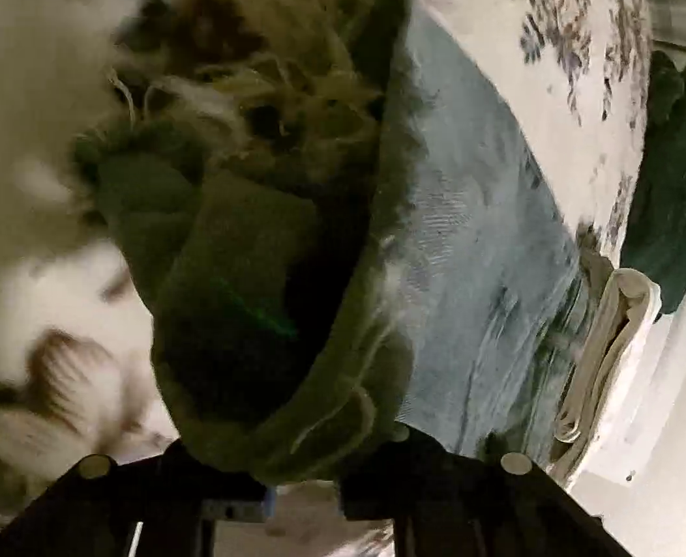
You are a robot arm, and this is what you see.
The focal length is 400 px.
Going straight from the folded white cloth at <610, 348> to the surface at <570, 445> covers 0.14 m.
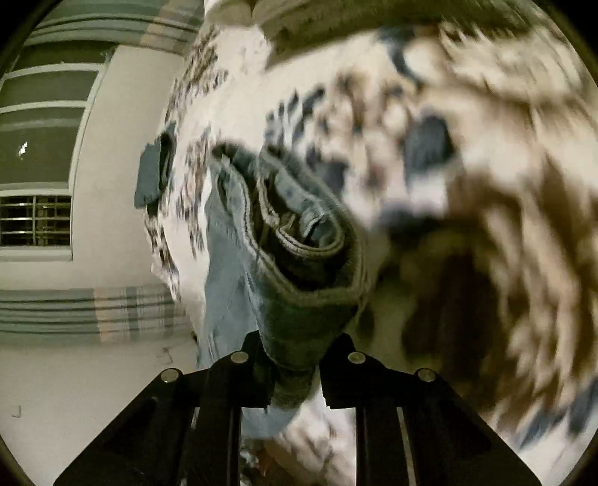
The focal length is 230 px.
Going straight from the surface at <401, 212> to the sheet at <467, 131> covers 0.07 m.
